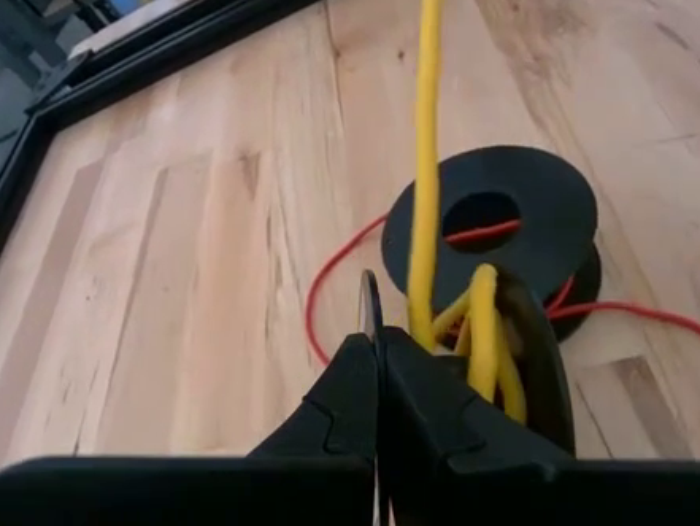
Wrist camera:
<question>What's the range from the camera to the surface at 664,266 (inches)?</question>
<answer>Roughly 6.7 inches.</answer>
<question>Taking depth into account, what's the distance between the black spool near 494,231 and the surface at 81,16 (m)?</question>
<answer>Roughly 2.898 metres.</answer>
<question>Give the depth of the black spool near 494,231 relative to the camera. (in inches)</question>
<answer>Roughly 6.7 inches.</answer>
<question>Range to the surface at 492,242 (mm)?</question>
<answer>Roughly 168 millimetres.</answer>
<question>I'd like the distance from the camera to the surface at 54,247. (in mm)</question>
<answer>Roughly 336 millimetres.</answer>
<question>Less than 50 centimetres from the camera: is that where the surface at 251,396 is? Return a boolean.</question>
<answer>True</answer>
